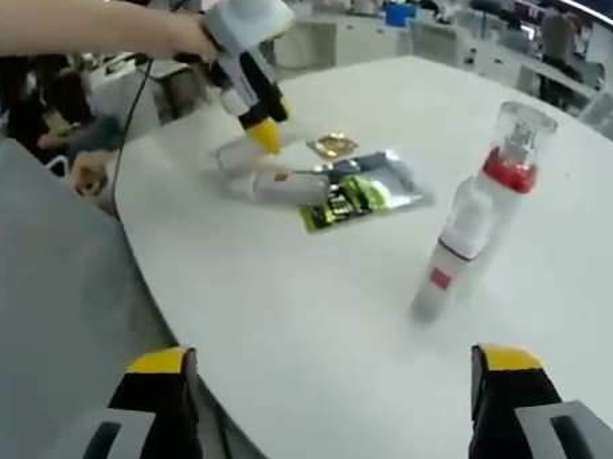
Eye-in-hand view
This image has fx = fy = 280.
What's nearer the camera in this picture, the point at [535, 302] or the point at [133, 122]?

The point at [535, 302].

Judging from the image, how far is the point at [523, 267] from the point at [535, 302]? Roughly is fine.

5 centimetres.

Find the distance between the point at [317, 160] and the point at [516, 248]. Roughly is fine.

29 centimetres.

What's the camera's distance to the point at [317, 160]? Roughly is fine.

40 centimetres.

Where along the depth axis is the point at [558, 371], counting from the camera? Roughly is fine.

15 centimetres.

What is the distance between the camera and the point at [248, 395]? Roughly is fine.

18 centimetres.

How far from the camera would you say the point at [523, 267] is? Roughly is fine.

24 centimetres.

